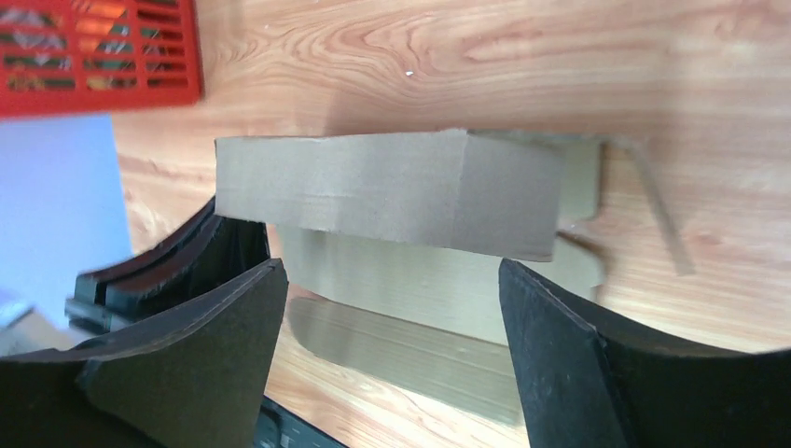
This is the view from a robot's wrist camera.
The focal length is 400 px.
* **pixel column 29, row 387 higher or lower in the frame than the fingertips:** lower
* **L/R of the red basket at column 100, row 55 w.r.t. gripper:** left
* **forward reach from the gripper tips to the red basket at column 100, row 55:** 235 millimeters
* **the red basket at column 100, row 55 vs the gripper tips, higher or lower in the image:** higher
